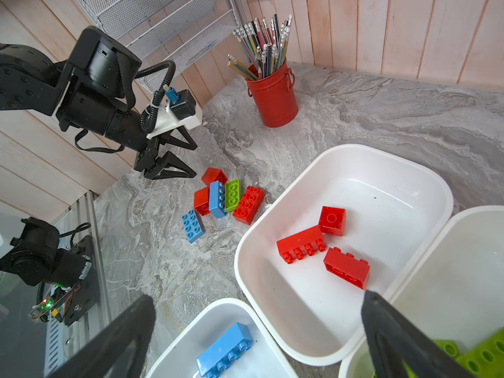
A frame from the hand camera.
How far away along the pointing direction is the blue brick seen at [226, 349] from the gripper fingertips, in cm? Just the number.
8.1
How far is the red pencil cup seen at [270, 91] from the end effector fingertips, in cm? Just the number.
41.8
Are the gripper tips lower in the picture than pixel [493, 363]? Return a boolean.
false
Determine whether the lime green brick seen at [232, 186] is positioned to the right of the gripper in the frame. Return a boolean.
false
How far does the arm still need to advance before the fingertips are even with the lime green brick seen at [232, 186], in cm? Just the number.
32.5
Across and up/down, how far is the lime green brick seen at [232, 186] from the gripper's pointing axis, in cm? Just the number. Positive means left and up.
[4.3, -11.3]
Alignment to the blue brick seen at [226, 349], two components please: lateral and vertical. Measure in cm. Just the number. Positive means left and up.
[3.2, -19.1]
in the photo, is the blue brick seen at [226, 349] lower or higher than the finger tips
lower
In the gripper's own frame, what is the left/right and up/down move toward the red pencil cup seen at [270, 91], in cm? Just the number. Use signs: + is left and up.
[-3.6, 5.1]
